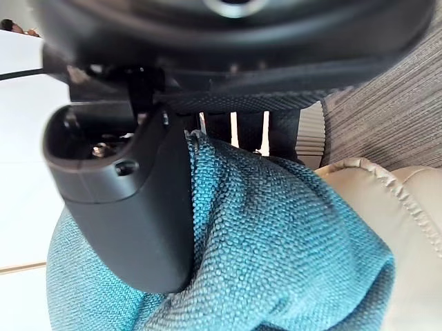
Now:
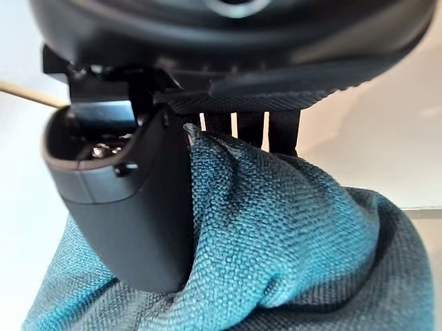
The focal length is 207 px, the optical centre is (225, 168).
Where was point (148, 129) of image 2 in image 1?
on the gripper
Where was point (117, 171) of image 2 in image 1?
on the gripper
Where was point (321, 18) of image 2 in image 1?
on the gripper
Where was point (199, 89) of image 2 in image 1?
on the gripper
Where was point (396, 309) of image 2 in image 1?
out of view
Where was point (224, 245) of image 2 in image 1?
moved
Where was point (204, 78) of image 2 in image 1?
on the gripper
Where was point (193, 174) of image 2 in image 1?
moved
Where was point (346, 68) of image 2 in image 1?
on the gripper
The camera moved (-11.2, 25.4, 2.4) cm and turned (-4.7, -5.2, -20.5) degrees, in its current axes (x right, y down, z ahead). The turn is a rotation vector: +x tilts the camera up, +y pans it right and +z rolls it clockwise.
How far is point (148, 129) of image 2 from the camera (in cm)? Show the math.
Same point in image 1: it moves with the camera, so can't triangulate
Depth ≈ 5.3 cm
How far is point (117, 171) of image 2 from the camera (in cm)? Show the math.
Same point in image 1: it moves with the camera, so can't triangulate
Depth ≈ 4.6 cm
